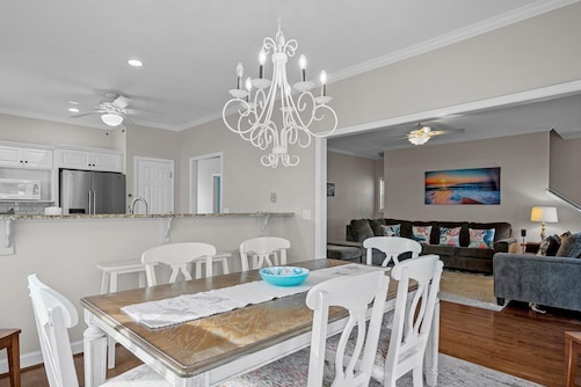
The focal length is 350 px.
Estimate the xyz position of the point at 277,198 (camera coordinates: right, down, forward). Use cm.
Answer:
(-17, 8, 453)

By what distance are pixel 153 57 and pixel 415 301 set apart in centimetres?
322

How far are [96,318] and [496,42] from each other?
332 cm

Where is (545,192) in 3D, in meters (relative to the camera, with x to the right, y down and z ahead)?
(4.62, 0.01, 6.46)

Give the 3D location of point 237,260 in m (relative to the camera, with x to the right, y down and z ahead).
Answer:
(-0.59, 0.74, 3.81)

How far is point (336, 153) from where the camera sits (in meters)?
8.38

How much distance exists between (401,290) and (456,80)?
7.12 ft

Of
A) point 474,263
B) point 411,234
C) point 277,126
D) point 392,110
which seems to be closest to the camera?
point 392,110

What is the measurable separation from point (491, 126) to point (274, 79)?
5.41 meters

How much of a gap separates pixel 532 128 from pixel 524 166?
0.73 m

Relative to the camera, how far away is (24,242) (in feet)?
8.13

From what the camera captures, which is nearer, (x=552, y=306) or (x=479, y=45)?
(x=479, y=45)

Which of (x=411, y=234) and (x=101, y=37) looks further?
(x=411, y=234)

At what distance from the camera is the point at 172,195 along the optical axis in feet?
20.7

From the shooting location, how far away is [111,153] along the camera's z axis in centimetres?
586

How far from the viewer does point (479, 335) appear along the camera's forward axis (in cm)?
331

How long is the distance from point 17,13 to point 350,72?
288cm

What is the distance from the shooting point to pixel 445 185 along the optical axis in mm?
7525

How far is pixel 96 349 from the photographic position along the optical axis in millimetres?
1530

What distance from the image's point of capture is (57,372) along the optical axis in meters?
1.01

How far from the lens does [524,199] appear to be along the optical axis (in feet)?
21.8

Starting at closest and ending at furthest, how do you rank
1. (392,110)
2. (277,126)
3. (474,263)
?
1. (392,110)
2. (277,126)
3. (474,263)

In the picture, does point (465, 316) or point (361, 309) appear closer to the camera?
point (361, 309)
